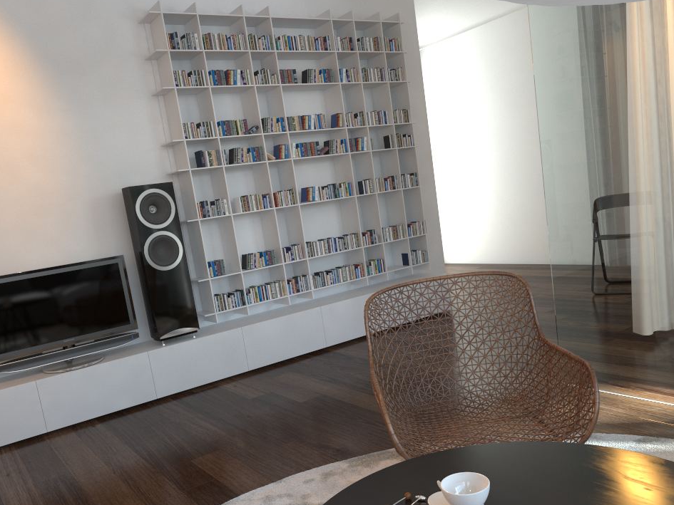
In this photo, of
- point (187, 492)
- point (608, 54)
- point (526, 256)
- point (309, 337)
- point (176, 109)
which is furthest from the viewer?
point (526, 256)

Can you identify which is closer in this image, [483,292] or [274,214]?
[483,292]

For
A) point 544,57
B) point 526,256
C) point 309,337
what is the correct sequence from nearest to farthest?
point 544,57 → point 309,337 → point 526,256

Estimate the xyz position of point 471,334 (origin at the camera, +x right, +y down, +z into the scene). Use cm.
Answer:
(95, 58, 444)

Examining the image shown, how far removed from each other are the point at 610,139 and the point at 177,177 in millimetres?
2747

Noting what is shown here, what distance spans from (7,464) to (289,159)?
2.62 meters

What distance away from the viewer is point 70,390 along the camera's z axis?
11.8ft

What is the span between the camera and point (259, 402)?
356cm

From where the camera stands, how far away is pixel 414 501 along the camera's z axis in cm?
124

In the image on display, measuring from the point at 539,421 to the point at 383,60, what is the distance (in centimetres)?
358

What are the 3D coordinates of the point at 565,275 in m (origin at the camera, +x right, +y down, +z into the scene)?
(1.11, 0.11, 3.04)

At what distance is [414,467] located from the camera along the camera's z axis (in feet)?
4.57

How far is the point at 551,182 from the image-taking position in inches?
119

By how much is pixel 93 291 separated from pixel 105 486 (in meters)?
1.45

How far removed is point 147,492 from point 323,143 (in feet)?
10.3

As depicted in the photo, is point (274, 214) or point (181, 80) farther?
point (274, 214)

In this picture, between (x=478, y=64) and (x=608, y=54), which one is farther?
(x=478, y=64)

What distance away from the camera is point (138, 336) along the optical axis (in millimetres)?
3979

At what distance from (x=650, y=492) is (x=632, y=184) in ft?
6.06

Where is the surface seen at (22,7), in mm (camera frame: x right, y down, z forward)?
(-1843, -1432, 3824)

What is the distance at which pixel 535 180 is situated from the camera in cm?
708

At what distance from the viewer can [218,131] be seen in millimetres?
4288

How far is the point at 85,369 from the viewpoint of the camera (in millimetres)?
3632
